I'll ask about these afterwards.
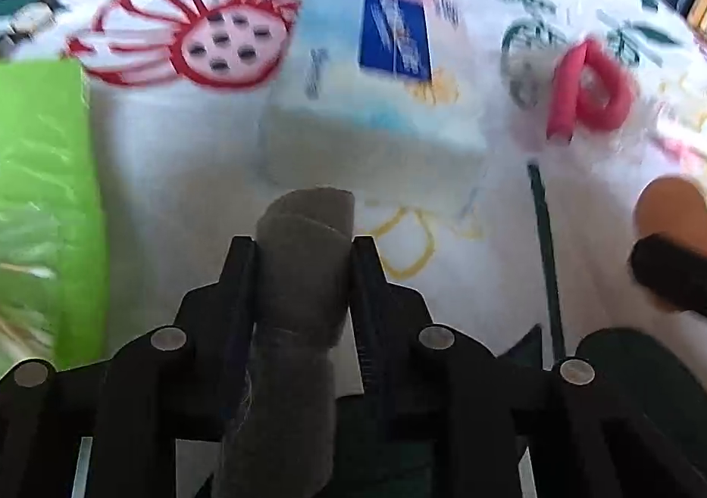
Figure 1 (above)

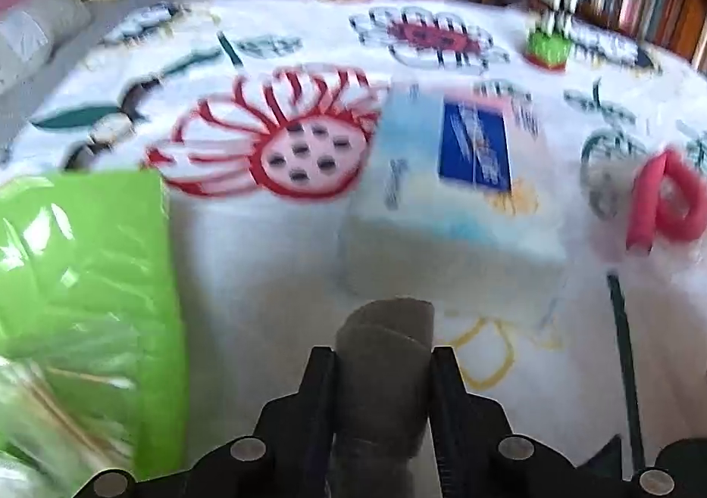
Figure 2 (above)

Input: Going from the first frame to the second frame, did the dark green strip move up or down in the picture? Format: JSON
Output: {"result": "down"}
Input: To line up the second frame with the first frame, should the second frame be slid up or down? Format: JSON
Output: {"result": "up"}
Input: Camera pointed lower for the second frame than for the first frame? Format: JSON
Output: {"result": "no"}
